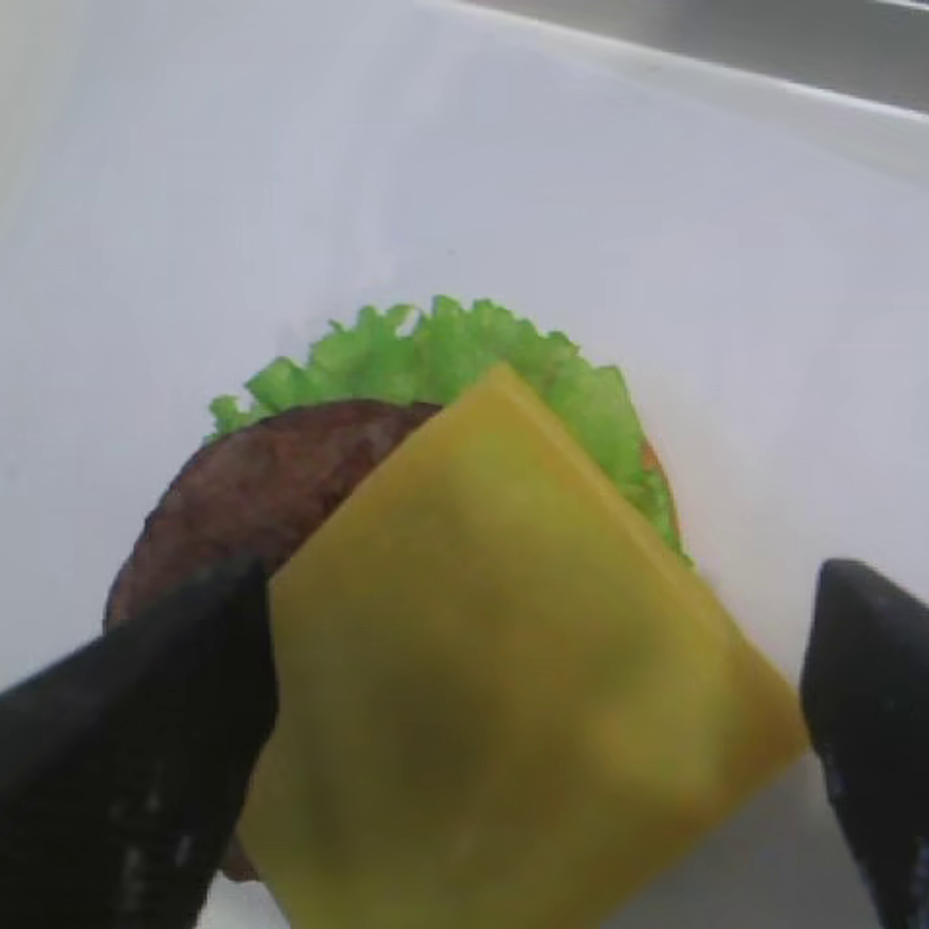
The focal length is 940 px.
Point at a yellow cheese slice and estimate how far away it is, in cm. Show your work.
Location: (527, 707)
Opposite edges: (266, 879), (665, 546)
Size in pixels = √((665 - 266)² + (879 - 546)²) = 520 px
True size ≈ 9.0 cm
Depth = focal length × true size / size in pixels = 940 × 9.0 / 520 = 16.3 cm
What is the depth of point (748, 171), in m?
0.19
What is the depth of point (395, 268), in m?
0.22
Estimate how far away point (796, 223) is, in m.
0.19
